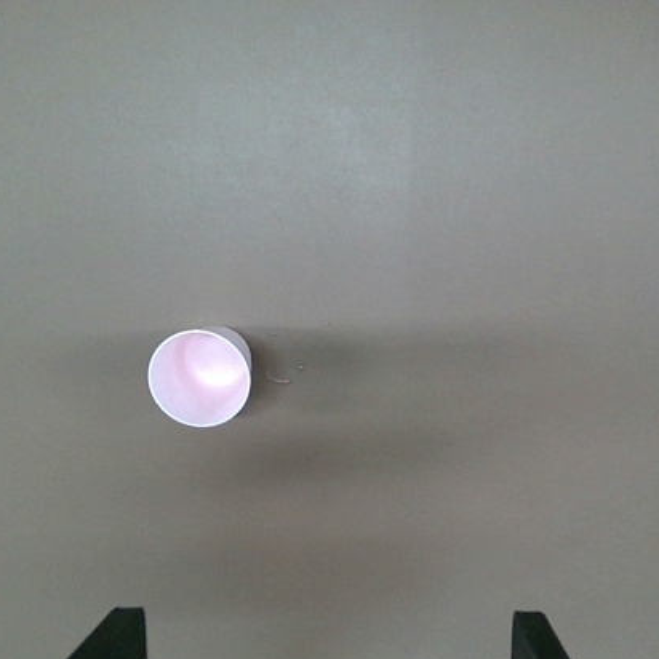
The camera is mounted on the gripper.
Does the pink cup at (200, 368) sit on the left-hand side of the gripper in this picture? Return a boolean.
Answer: True
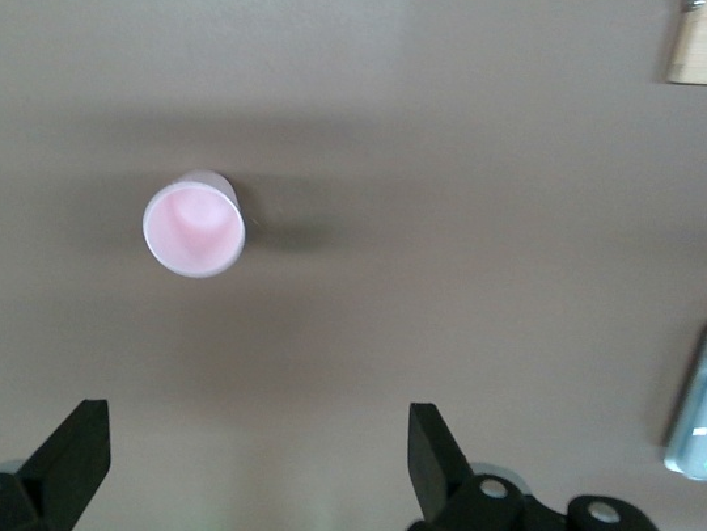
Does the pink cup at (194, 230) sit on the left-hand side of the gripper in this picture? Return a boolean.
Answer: True
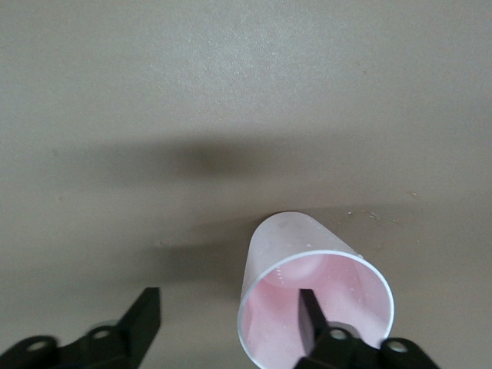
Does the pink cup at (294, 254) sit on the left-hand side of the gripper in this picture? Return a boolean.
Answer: False
